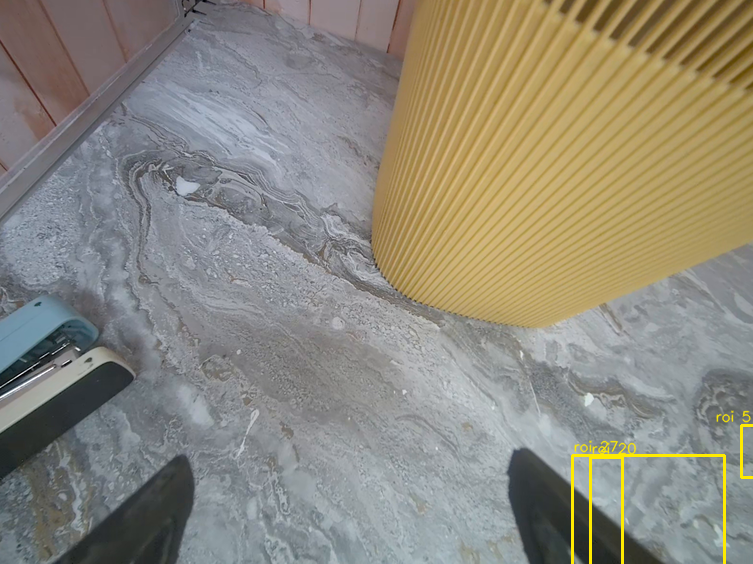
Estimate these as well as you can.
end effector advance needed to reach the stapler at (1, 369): 0.080 m
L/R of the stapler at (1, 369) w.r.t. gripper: Left
